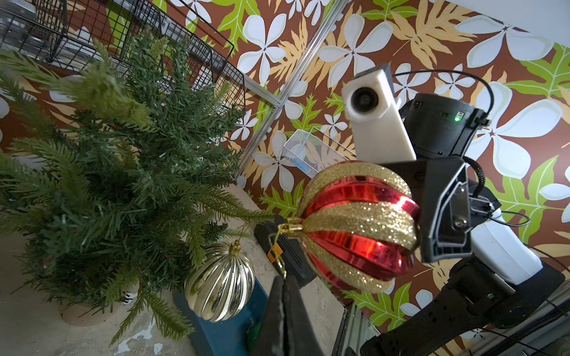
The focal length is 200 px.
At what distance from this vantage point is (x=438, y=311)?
0.397 m

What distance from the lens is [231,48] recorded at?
575 mm

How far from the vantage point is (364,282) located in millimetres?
101

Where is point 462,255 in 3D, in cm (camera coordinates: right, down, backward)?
(11.9, 5.0, -13.2)

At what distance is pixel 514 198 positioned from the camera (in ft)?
1.838

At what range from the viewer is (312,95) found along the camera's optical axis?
2.749ft

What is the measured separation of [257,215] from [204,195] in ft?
0.240

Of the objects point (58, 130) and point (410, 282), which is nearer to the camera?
point (58, 130)

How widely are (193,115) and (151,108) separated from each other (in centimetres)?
3.9

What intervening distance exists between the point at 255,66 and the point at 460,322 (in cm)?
80.2

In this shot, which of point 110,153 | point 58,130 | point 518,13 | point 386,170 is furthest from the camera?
point 518,13

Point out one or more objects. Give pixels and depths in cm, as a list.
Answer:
- gold-and-white bauble (220, 283): 20.0 cm
- red-and-gold bauble (358, 227): 9.8 cm

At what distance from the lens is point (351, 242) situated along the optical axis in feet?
0.326

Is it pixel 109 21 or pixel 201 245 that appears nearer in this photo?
pixel 201 245

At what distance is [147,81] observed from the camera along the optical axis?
0.600ft

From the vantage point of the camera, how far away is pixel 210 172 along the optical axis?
10.40 inches

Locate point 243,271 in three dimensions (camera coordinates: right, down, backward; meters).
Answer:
(-0.043, 0.097, -0.214)

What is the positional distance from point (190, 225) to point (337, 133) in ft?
2.317
